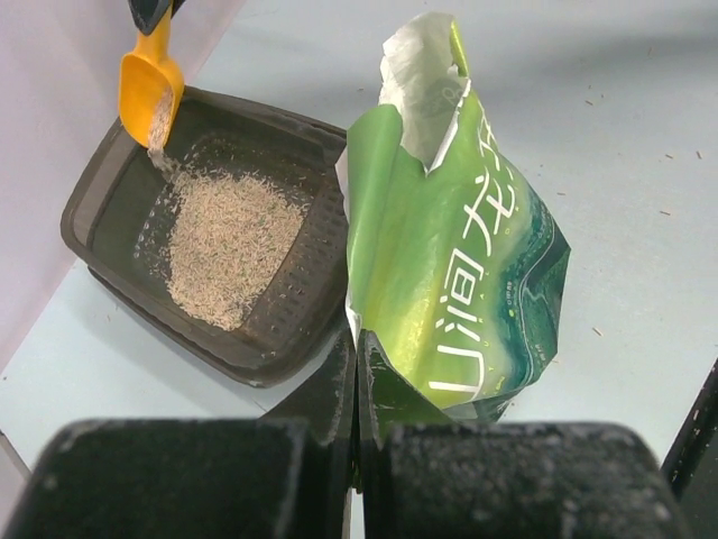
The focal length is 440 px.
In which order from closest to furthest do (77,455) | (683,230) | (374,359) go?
1. (77,455)
2. (374,359)
3. (683,230)

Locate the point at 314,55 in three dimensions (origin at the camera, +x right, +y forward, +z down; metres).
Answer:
(-0.061, 0.555, -0.277)

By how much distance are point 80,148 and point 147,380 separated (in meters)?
0.314

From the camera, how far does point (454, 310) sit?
0.204 meters

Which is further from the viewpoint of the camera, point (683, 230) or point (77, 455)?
point (683, 230)

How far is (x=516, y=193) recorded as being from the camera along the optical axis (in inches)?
9.66

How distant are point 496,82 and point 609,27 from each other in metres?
0.119

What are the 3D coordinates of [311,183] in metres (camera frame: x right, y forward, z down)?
(-0.057, 0.482, -0.098)

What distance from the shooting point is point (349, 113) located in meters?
0.508

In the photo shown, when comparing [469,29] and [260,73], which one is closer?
[469,29]

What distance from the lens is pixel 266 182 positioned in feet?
1.638

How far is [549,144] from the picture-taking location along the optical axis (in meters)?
0.425

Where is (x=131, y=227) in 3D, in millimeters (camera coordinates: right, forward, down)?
(-278, 524, -55)

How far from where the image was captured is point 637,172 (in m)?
0.391

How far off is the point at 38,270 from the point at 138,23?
38.3 centimetres

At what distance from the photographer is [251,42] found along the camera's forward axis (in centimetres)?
60.2

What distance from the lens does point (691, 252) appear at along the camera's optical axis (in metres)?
0.360

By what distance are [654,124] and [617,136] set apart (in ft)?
0.105

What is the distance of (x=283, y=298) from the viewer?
18.14 inches

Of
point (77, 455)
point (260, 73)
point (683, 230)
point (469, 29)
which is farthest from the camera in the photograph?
point (260, 73)

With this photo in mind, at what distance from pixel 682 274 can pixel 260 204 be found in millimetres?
409

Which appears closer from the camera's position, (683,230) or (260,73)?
(683,230)

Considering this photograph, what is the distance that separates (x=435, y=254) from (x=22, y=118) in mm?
551
